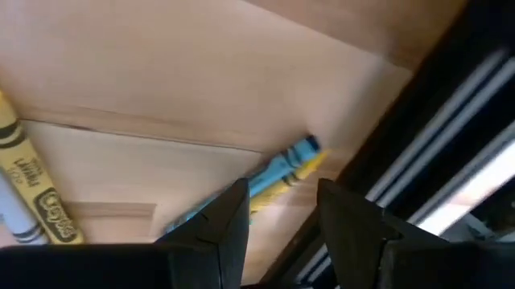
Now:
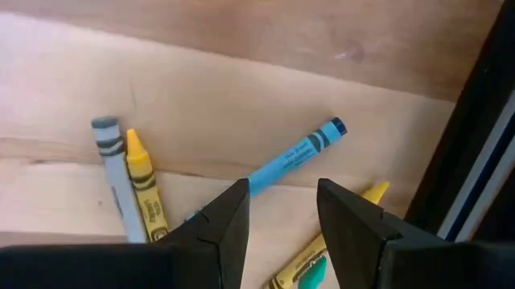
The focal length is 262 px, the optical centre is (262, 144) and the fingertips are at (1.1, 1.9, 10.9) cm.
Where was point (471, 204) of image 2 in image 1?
[401, 172]
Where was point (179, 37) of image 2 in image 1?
out of view
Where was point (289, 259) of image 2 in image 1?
[198, 203]
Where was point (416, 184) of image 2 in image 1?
[355, 148]
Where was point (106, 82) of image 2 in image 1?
out of view
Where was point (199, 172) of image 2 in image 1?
[92, 125]
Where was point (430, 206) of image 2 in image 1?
[364, 171]
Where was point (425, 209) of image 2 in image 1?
[359, 174]
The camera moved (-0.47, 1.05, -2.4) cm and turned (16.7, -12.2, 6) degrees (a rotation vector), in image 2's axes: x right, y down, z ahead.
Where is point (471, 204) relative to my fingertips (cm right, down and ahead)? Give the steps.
Match in image 1: (401, 172)
Lens distortion: small
Corrected for the turn = (401, 172) rotated by (-16.7, 12.2, -6) degrees = (506, 244)
Shift in y = 244 - 204 = 40 px
Pixels from centre = 244 - 144 = 100 px
Depth = (focal length × move down - pixels from centre × move ahead) / shift = (262 × 1.05 - 100 × (-2.4)) / 40 = (275.1 - (-240)) / 40 = 515.1 / 40 = 12.9 cm
Right of the camera = (x - centre x) × depth / focal length = (471 - 262) × 12.9 / 262 = 10.3 cm
Down from the camera = (y - centre y) × depth / focal length = (204 - 144) × 12.9 / 262 = 3.0 cm
From the fingertips = (right, down, depth) - fingertips = (10.3, 3.0, 12.9) - (1.1, 1.9, 10.9) = (9.2, 1.1, 2.0) cm
Is that point where the fingertips would close? no
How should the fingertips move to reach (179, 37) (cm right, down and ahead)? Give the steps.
Match in image 1: out of view, so can't triangulate
Depth ≈ 9.3 cm
Right of the camera = (x - centre x) × depth / focal length = (179 - 262) × 9.3 / 262 = -2.9 cm
Down from the camera = (y - centre y) × depth / focal length = (37 - 144) × 9.3 / 262 = -3.8 cm
From the fingertips = (right, down, depth) - fingertips = (-2.9, -3.8, 9.3) - (1.1, 1.9, 10.9) = (-4.0, -5.7, -1.6) cm
Is that point where the fingertips would close? no
